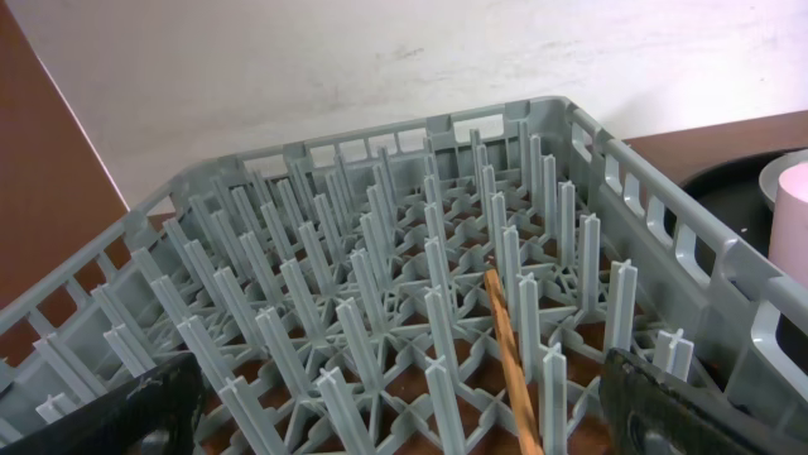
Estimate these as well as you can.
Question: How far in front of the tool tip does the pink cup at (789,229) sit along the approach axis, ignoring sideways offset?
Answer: 163 mm

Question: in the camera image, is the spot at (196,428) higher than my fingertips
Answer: no

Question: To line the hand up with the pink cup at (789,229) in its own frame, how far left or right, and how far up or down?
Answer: right by 246 mm / down by 43 mm

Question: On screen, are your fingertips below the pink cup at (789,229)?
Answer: yes

